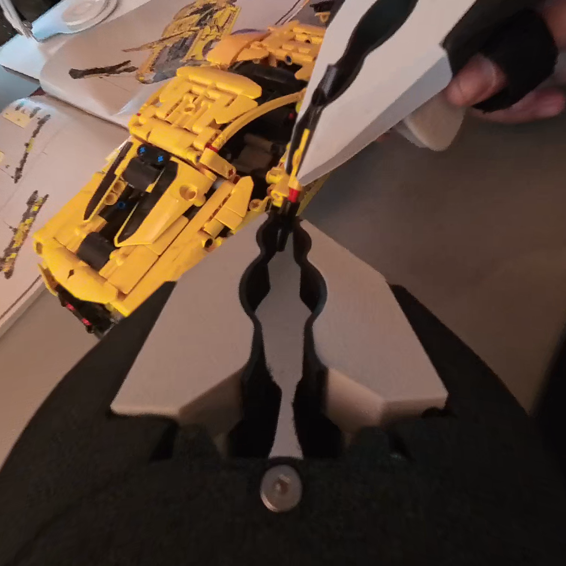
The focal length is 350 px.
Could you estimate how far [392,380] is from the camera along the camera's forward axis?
0.234 feet

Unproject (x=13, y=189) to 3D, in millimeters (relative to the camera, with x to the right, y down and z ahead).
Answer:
(-226, -81, 290)

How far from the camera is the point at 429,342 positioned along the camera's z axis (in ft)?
0.26

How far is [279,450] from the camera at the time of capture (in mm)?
175

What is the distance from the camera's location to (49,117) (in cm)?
30.3

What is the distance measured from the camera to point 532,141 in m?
0.20

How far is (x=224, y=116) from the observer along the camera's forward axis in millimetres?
177

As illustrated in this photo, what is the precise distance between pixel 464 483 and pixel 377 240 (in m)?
0.16

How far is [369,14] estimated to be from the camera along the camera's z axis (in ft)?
0.41

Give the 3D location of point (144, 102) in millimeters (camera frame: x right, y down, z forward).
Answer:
(-120, -160, 290)

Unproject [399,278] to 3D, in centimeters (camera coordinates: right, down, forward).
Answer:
(6.6, -0.4, 19.1)

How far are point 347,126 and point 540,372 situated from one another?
0.458ft

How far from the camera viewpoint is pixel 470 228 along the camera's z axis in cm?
19.0

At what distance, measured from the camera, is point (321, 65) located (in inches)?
5.24

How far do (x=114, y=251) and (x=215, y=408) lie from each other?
0.14 meters
